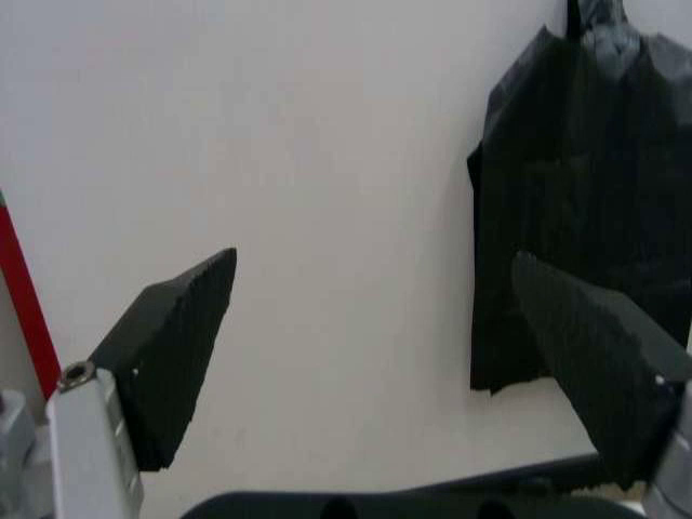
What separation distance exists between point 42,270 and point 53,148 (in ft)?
0.422

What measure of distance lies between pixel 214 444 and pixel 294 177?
342 millimetres

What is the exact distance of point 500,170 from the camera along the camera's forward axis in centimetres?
43.6

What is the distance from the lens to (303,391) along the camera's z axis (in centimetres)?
53.8

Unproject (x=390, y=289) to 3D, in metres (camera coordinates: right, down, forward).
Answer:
(0.067, 0.028, 0.508)

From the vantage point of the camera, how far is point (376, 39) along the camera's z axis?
432mm

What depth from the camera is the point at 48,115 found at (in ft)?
1.396

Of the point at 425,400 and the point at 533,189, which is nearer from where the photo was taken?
the point at 533,189

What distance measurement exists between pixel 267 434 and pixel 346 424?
0.411ft

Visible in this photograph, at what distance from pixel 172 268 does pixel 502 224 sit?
446 millimetres

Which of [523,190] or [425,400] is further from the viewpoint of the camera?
[425,400]

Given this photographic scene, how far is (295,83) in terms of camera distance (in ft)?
1.435

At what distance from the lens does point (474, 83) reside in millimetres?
452

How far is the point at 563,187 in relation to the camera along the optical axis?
450 mm

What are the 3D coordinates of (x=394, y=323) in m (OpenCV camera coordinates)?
(0.074, 0.067, 0.521)

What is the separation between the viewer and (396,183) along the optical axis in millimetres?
474

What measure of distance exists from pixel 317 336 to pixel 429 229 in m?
0.200

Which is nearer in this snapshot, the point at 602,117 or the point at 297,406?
the point at 602,117

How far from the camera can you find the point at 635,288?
19.18 inches

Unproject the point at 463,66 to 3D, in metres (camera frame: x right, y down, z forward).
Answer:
(0.152, -0.190, 0.447)

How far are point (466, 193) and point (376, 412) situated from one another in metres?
0.286
